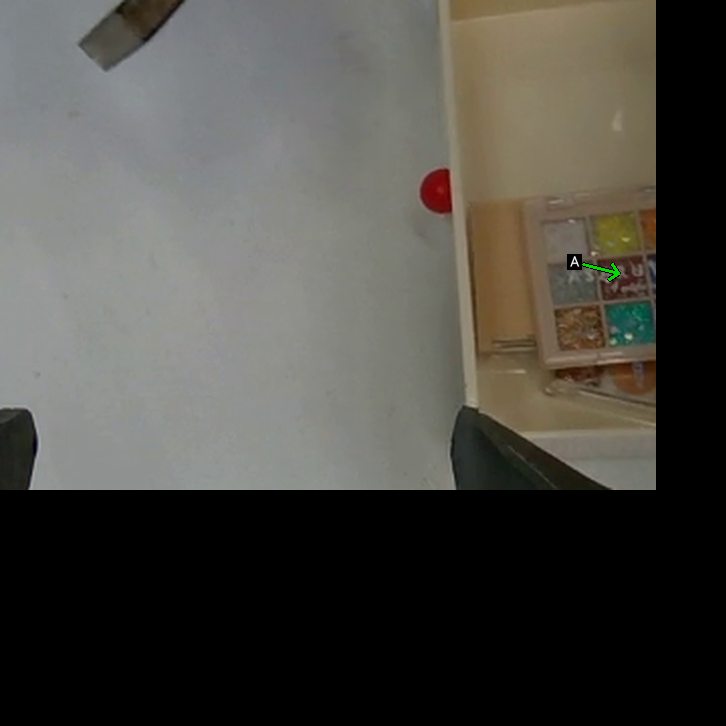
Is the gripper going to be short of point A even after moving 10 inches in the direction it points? no
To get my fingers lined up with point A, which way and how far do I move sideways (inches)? right by 5.6 inches
